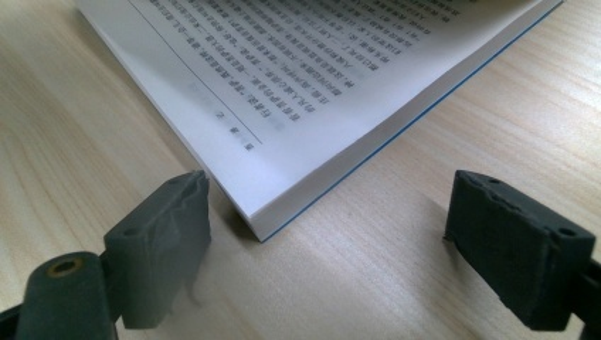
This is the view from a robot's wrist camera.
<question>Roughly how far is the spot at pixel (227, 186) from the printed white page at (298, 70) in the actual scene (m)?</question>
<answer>Close to 0.059 m.</answer>
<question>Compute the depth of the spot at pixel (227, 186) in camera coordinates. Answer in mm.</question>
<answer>The camera is 99 mm from the spot at pixel (227, 186).</answer>
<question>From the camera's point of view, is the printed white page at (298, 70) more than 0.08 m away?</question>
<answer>Yes</answer>
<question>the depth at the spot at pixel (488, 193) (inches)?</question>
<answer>Maybe 2.9 in.</answer>
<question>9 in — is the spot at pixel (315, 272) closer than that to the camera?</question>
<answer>Yes</answer>
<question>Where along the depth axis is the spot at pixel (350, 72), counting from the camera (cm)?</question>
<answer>Around 12.5 cm.</answer>
